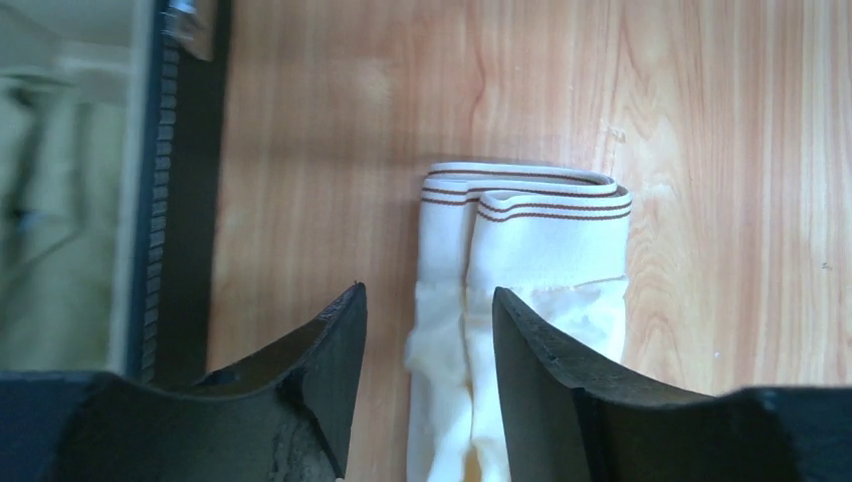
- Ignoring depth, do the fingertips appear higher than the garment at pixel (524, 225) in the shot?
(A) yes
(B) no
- B
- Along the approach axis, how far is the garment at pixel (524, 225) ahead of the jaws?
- 1.8 cm
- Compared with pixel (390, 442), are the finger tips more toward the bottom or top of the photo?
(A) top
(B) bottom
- A
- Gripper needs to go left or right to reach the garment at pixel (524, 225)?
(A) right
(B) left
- A
